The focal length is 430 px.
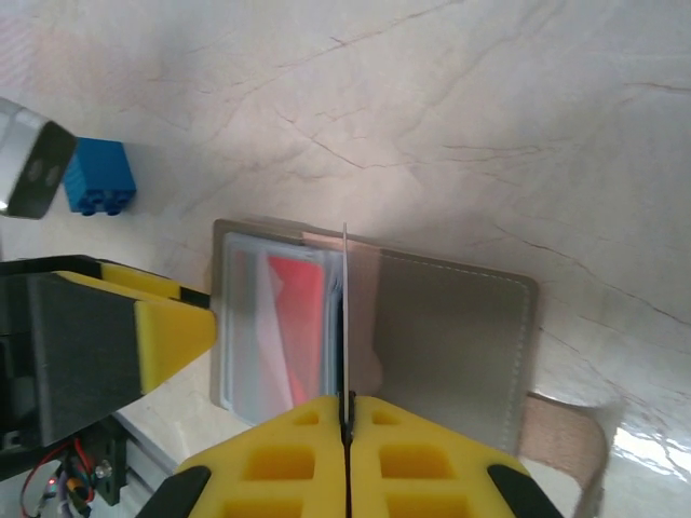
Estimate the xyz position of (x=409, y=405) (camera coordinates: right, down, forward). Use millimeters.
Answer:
(26, 55, 161)

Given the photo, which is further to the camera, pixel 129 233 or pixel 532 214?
pixel 129 233

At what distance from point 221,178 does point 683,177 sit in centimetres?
19.4

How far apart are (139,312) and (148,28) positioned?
0.640 ft

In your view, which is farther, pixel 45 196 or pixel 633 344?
pixel 45 196

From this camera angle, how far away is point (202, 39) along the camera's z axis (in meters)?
0.226

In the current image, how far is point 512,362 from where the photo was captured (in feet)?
0.458

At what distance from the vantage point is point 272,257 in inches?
7.63

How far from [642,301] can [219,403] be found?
20.9cm

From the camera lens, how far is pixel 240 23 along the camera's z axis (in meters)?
0.207

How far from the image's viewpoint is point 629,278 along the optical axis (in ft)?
0.391

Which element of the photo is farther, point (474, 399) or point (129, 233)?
point (129, 233)

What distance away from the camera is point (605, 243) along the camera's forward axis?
12.2cm

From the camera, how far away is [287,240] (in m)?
0.198

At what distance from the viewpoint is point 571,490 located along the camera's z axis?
13.4cm

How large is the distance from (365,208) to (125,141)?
204 mm

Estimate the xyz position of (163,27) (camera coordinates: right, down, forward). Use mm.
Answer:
(-104, -137, 248)
